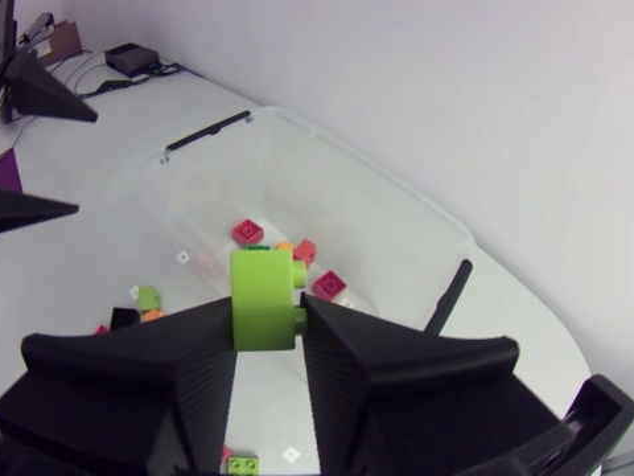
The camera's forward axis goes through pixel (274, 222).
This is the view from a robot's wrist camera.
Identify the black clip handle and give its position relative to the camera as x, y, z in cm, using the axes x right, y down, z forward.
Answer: (12.8, 5.6, 19.2)
